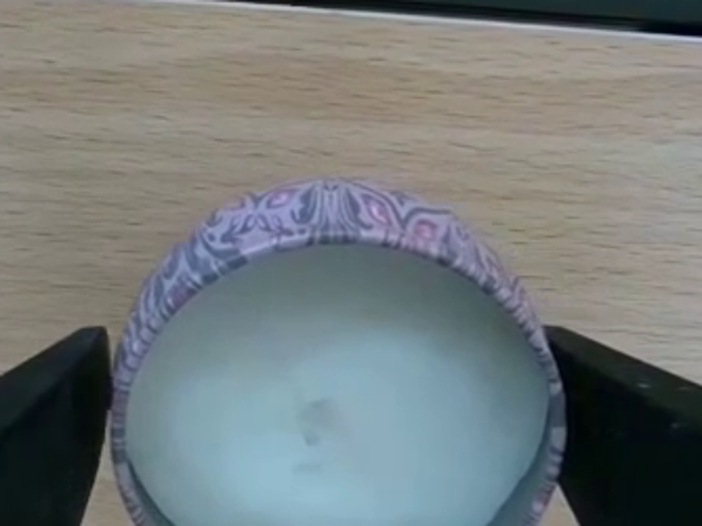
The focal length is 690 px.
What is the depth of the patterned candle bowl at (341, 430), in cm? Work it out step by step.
True span ≈ 5.9 cm
Opposite edges: (114, 402), (562, 402)
Span in pixels = 562 - 114 = 448 px
Depth = focal length × true span / span in pixels = 690 × 5.9 / 448 = 9.1 cm
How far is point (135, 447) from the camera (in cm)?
9.3
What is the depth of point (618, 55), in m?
0.11
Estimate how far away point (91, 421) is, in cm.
9.4
